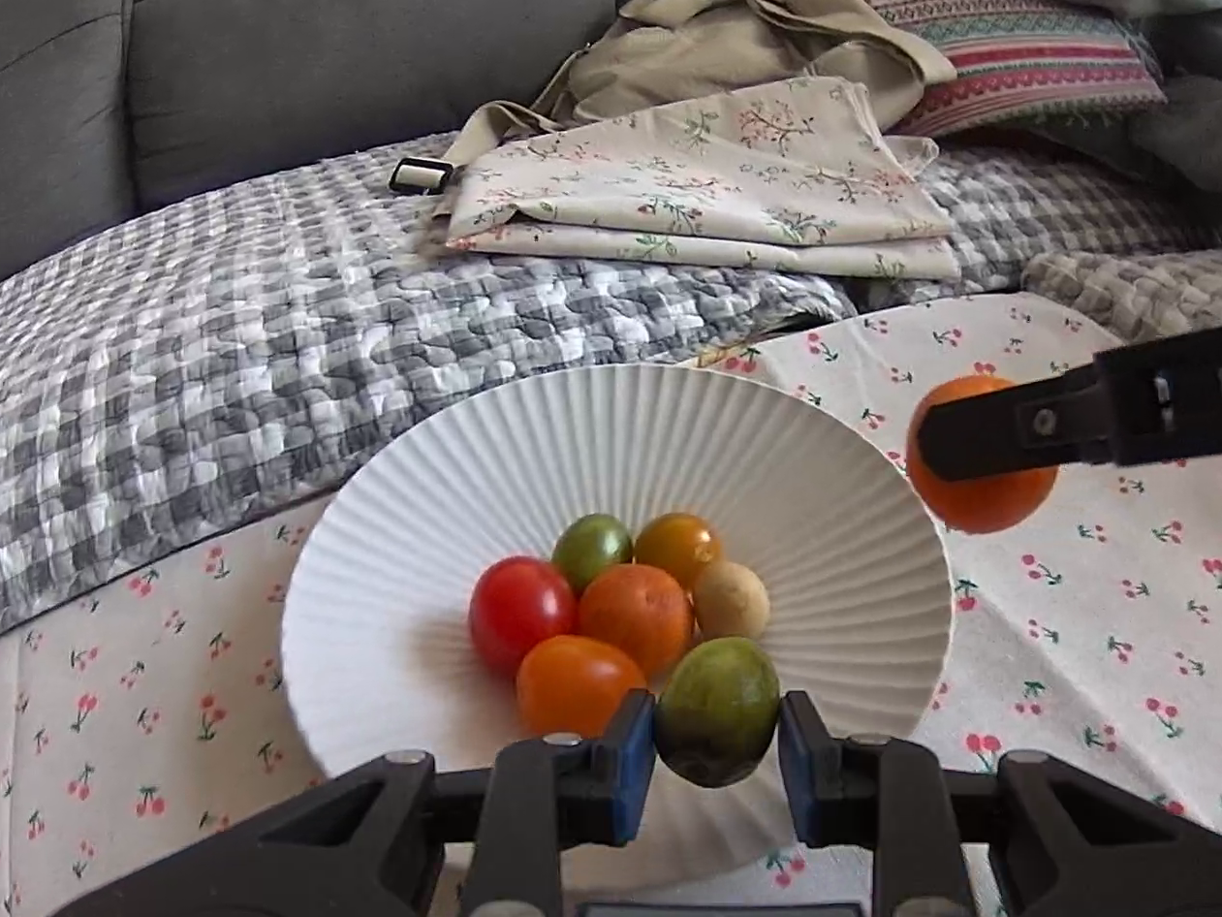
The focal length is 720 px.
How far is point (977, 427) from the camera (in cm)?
14.2
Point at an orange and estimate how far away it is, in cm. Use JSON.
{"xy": [633, 610], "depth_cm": 21.7}
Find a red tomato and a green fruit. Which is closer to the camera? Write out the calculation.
Red tomato: at (520, 605), depth ≈ 21.3 cm
Green fruit: at (714, 723), depth ≈ 13.9 cm
Compare the depths: 13.9 < 21.3
Answer: green fruit
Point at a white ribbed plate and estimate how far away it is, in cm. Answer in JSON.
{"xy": [483, 483], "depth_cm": 26.9}
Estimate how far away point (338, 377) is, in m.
0.301
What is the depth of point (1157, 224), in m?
0.534
